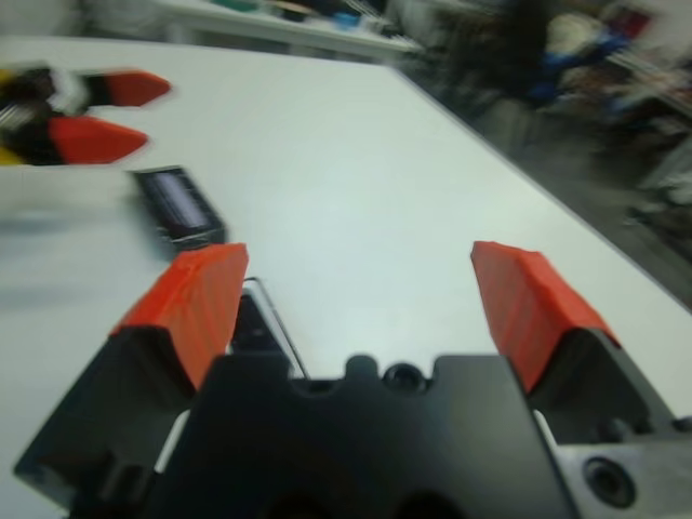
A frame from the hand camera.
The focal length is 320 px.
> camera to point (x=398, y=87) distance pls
The distance from the camera to point (x=398, y=87) is 71.5 centimetres.
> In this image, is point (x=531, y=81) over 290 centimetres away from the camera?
Nope
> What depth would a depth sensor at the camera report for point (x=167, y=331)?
Point (x=167, y=331) lies at roughly 7.1 centimetres from the camera.
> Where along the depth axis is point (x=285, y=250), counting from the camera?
Along the camera's viewing axis, point (x=285, y=250) is 33.6 centimetres out.
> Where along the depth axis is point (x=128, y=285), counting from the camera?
The depth at point (x=128, y=285) is 26.8 centimetres.
